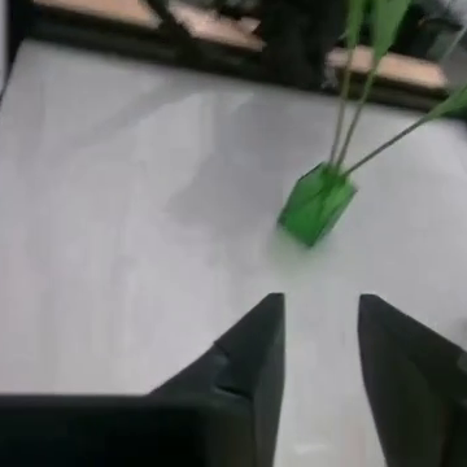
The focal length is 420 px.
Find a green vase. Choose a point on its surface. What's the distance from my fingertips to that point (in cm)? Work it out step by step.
Where the fingertips would meet: at (325, 307), depth ≈ 10.9 cm
Green vase: at (322, 195), depth ≈ 44.5 cm
Forward = object depth - fingertip depth = 44.5 - 10.9 = 33.6 cm
Right of the fingertips ≈ 2.9 cm
Down from the fingertips ≈ -6.1 cm
Total distance = sqrt(forward^2 + right^2 + down^2) = sqrt(33.6^2 + 2.9^2 + (-6.1)^2) = 34.3 cm
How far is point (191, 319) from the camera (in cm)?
38.3
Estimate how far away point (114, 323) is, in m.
0.358
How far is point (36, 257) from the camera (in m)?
0.369
